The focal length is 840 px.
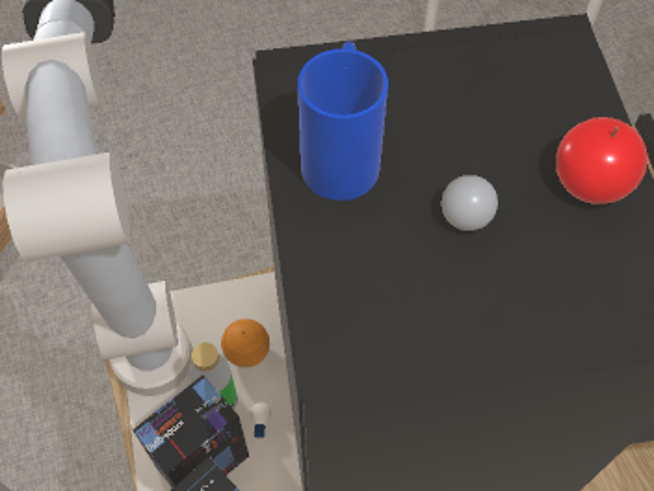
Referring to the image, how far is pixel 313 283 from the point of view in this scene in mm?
646

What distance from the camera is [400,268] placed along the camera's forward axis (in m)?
0.65

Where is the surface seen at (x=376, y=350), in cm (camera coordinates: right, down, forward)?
(3.6, 7.7, 61.8)

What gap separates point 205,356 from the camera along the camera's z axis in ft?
3.08

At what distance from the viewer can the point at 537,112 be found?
0.73 meters

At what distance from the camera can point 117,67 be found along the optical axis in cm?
236.0

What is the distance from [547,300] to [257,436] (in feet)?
1.65

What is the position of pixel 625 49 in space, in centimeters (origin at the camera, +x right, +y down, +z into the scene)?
(83.4, -54.7, 239.6)

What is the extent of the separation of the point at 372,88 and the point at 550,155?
0.560 feet

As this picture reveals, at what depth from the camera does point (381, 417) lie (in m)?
0.63

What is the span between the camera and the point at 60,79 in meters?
0.83

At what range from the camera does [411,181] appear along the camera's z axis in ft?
2.28
